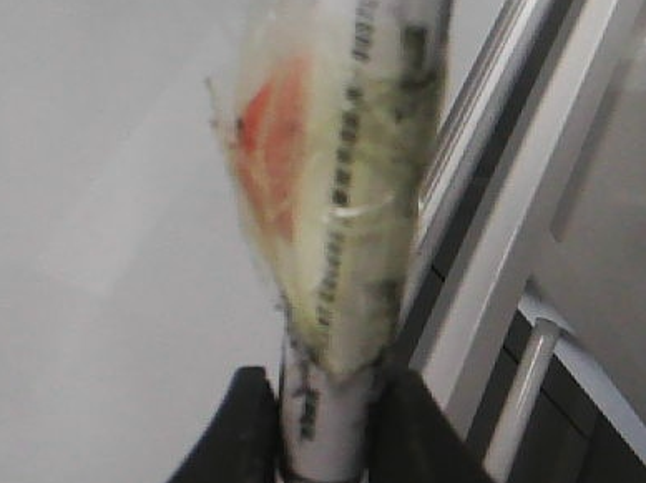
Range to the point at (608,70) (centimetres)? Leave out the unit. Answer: 32.2
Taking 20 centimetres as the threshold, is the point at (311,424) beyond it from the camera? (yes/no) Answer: No
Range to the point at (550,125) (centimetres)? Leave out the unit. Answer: 30.2
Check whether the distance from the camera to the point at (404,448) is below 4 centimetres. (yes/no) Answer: No
